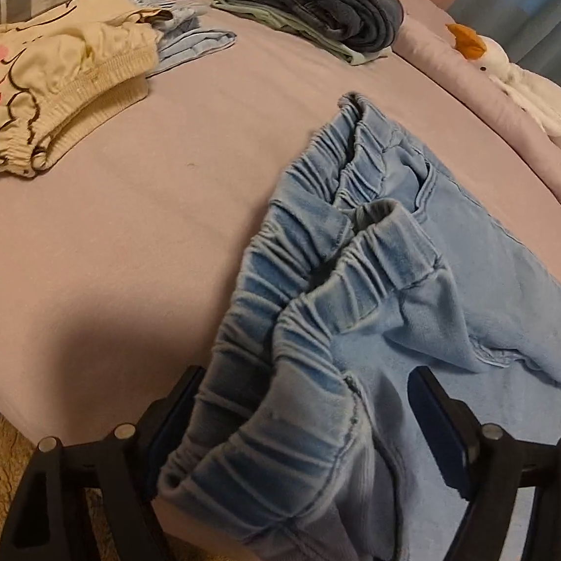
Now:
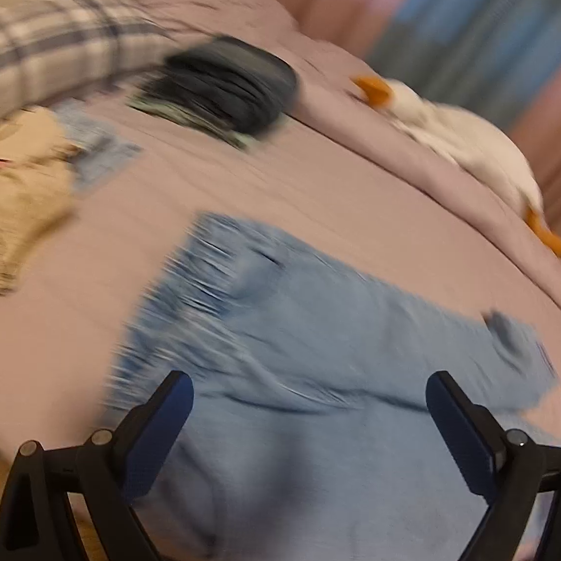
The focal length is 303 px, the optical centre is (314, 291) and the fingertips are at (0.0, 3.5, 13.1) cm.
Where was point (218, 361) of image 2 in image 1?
[418, 275]
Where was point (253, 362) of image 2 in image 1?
[452, 284]
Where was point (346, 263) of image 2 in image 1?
[477, 199]
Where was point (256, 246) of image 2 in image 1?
[403, 151]
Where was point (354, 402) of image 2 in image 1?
[501, 360]
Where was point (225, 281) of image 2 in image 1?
[377, 179]
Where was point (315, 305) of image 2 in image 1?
[460, 237]
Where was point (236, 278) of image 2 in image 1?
[385, 181]
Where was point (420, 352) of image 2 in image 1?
[549, 315]
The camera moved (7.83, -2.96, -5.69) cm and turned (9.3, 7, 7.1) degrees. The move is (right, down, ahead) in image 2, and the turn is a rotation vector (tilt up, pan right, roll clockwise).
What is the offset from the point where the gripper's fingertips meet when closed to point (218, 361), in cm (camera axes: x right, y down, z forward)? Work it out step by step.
In image 1: (418, 275)
Lens distortion: small
Without the rotation = (418, 275) rotated by (-9.3, -7, -7.1) degrees = (379, 314)
Shift in x = 379 - 218 = 161 px
Pixels from centre = 379 - 314 = 65 px
Depth = (focal length × move right - pixels from centre × move ahead) / shift = (303 × 7.83 - 65 × (-5.69)) / 161 = (2372.49 - (-369.85)) / 161 = 2742.34 / 161 = 17.0 cm
Right of the camera ≈ -5.7 cm
Down from the camera ≈ 4.1 cm
Offset = (right, down, depth) - fingertips = (-5.7, 4.1, 17.0) - (0.0, 3.5, 13.1) = (-5.7, 0.6, 3.9) cm
Between the fingers? no
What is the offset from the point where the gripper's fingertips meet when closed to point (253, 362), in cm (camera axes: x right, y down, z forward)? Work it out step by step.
In image 1: (452, 284)
Lens distortion: small
Without the rotation = (452, 284) rotated by (-9.3, -7, -7.1) degrees = (411, 318)
Shift in x = 411 - 253 = 158 px
Pixels from centre = 411 - 314 = 97 px
Depth = (focal length × move right - pixels from centre × move ahead) / shift = (303 × 7.83 - 97 × (-5.69)) / 158 = (2372.49 - (-551.93)) / 158 = 2924.42 / 158 = 18.5 cm
Right of the camera ≈ -3.8 cm
Down from the camera ≈ 4.5 cm
Offset = (right, down, depth) - fingertips = (-3.8, 4.5, 18.5) - (0.0, 3.5, 13.1) = (-3.8, 1.0, 5.4) cm
Between the fingers? no
